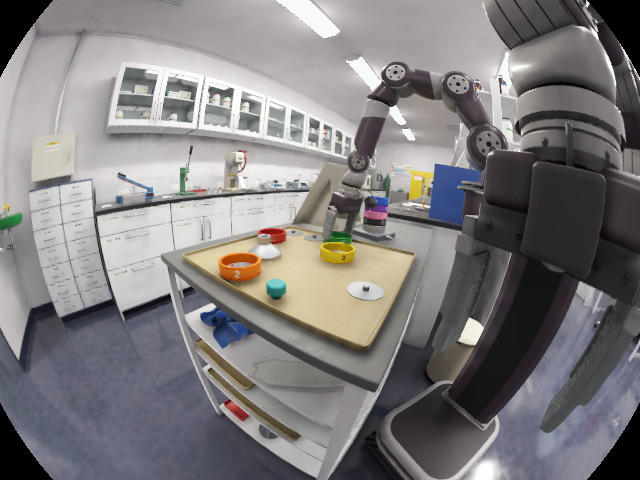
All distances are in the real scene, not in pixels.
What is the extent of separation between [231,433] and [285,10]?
2.89m

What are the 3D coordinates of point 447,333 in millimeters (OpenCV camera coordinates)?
(86, 63, 118)

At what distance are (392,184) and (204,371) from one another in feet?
25.22

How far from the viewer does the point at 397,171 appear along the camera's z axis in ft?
23.09

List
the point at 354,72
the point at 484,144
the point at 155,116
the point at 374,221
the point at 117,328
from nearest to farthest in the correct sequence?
the point at 484,144
the point at 374,221
the point at 117,328
the point at 155,116
the point at 354,72

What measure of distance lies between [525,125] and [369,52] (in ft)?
8.96

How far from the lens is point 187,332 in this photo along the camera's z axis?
0.55 m

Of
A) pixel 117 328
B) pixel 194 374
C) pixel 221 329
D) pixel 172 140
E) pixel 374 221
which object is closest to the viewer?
pixel 221 329

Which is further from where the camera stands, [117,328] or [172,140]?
[172,140]

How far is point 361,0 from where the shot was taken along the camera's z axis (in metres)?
0.93

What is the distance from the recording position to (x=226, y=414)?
686 mm

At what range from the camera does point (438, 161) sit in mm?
6198

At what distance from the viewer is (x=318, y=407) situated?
1.122 ft

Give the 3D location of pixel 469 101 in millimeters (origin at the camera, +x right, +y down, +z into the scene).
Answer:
(339, -314, 336)

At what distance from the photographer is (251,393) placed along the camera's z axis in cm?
46.5

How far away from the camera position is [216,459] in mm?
469

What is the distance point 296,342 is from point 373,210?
23.84 inches

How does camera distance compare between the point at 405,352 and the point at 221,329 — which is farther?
the point at 405,352

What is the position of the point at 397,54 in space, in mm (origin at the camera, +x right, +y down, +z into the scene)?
(876, -2097, 1697)

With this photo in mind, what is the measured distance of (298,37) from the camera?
61.50 inches

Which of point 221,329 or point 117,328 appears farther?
point 117,328

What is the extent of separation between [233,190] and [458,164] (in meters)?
2.41

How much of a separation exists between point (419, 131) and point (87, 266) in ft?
21.80
